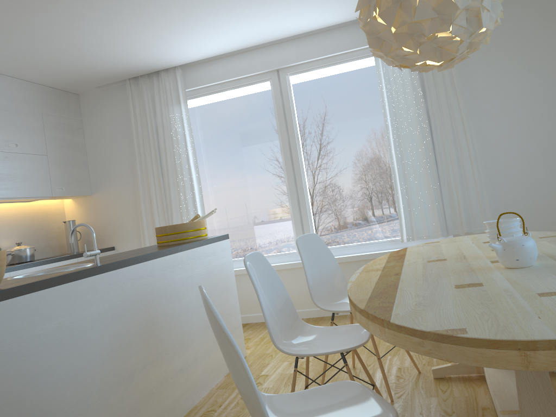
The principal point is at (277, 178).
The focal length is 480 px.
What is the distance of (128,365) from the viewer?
2.35m

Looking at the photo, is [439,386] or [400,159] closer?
[439,386]

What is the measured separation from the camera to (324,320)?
4.45m

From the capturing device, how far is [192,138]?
500 centimetres

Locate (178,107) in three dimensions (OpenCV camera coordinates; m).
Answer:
(-1.04, -0.74, 5.04)

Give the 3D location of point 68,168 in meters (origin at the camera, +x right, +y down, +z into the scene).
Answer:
(-2.21, -0.10, 5.07)

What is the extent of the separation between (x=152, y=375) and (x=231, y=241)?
8.16 feet

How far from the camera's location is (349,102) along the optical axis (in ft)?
15.3

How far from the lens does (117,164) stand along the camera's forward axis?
5.28 metres

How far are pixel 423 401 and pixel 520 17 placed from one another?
3.32 metres

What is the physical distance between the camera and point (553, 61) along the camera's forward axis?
406 cm

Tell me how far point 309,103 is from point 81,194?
2646mm

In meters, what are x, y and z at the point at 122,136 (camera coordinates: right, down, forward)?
(-1.70, -0.46, 5.26)

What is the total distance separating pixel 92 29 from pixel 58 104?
5.34 feet

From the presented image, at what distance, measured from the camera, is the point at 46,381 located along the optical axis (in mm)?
1865

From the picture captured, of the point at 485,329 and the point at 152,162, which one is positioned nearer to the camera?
the point at 485,329

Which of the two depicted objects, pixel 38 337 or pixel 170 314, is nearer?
pixel 38 337

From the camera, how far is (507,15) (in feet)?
13.7

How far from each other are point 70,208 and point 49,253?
1.84ft

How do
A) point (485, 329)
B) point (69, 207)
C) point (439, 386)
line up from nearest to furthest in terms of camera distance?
point (485, 329), point (439, 386), point (69, 207)

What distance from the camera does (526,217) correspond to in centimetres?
410

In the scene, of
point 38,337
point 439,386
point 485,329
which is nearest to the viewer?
point 485,329

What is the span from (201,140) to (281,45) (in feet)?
4.24
